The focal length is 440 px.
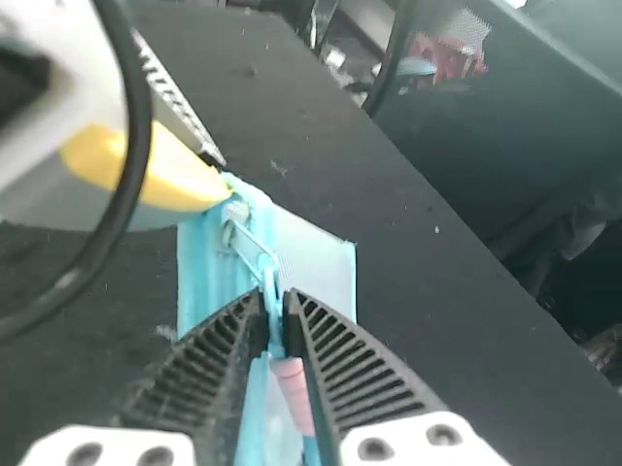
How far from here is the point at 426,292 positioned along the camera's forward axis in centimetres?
39.6

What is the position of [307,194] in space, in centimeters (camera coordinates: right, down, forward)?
(0.2, -3.2, 42.3)

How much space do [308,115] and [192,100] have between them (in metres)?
0.133

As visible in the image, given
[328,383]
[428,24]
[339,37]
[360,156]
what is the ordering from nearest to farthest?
[328,383], [360,156], [428,24], [339,37]

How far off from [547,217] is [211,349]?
0.718 m

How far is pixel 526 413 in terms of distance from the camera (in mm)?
351

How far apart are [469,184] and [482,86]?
16.4 cm

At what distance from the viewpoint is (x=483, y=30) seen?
1.987 ft

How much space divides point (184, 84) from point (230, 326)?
406 millimetres

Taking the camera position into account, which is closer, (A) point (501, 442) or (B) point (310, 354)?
(B) point (310, 354)

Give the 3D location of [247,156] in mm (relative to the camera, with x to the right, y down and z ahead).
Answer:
(-57, -69, 427)

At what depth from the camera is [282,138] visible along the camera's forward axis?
1.527ft

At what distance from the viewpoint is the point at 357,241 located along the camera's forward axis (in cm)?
40.7

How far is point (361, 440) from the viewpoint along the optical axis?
74 mm

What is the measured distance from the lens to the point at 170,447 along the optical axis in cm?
7.2

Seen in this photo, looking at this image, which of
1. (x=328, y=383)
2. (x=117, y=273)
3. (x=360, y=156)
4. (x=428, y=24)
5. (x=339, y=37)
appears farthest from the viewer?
(x=339, y=37)

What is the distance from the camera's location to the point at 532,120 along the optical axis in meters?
0.622

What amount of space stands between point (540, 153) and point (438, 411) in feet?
2.161

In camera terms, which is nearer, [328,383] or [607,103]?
[328,383]

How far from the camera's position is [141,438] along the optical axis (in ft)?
0.241

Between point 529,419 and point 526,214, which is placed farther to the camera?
point 526,214

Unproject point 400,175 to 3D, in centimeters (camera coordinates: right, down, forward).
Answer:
(10.8, -6.0, 50.0)

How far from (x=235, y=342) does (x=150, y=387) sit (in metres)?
0.024
